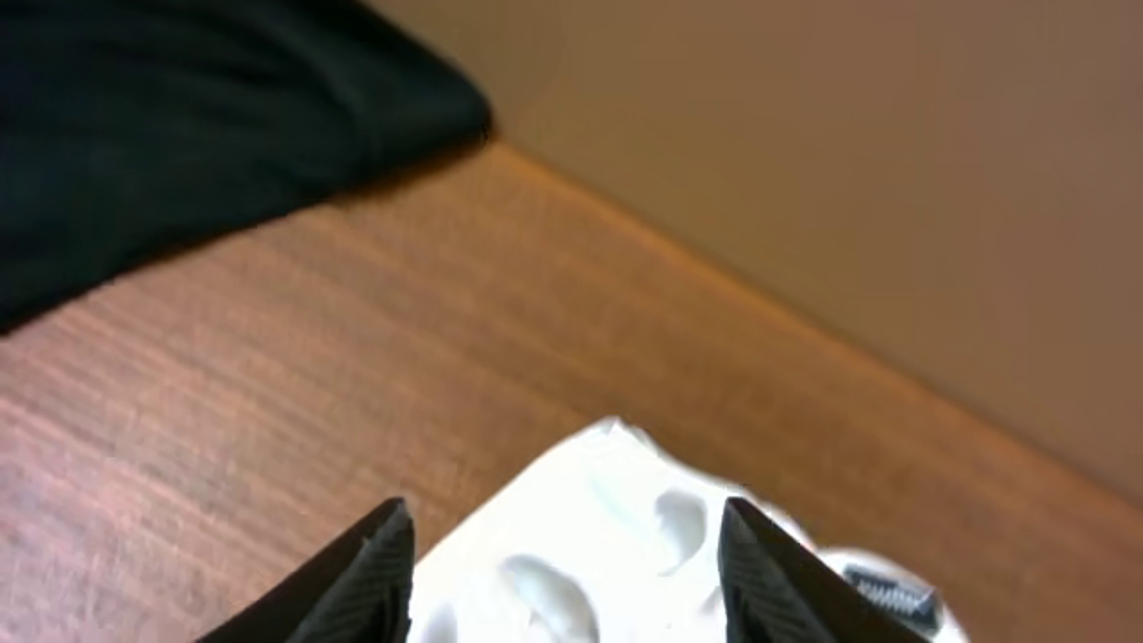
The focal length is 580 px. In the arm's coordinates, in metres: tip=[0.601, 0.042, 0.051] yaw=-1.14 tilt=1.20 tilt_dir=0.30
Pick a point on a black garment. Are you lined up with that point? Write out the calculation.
Black garment: pixel (200, 109)
Where the gripper would land, going straight down: (494, 614)
Error right in the image ≈ -0.118 m
Error up in the image ≈ 0.147 m
Image right, in the arm's axes = (cos(yaw), sin(yaw)) = (cos(-1.14), sin(-1.14)) = (0.418, -0.909)
Image up, in the arm's axes = (-sin(yaw), cos(yaw)) = (0.909, 0.418)
Move = error right × image right + error up × image up = -0.118 × (0.418, -0.909) + 0.147 × (0.909, 0.418) = (0.084, 0.169) m
Goal = tip + move = (0.601, 0.042) + (0.084, 0.169) = (0.685, 0.211) m
Length of the move = √(0.084² + 0.169²) = 0.189 m
Lined up (within 0.02 m)? 0.189 ≥ 0.02, so no
